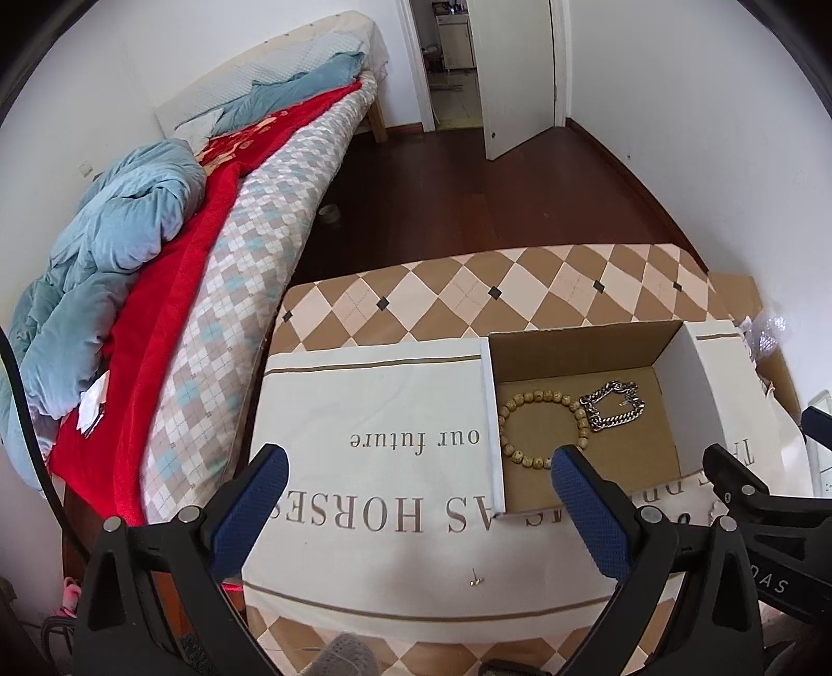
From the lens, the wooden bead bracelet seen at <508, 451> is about 235 millimeters away.
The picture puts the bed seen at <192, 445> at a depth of 289 millimeters.
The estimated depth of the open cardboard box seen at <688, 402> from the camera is 191 millimeters.
